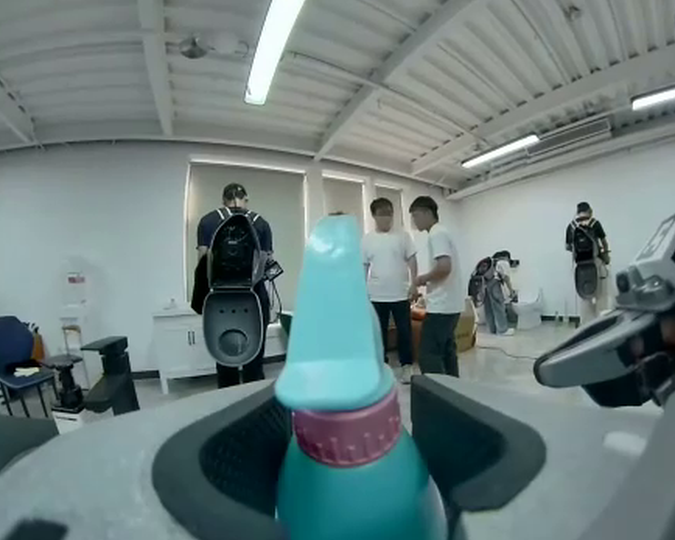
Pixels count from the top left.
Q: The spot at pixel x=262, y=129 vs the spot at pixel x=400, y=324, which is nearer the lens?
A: The nearer one is the spot at pixel x=400, y=324.
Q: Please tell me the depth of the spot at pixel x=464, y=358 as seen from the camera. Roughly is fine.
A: Its depth is about 2.4 m.
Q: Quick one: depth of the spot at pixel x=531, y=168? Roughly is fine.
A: It's about 3.1 m away.
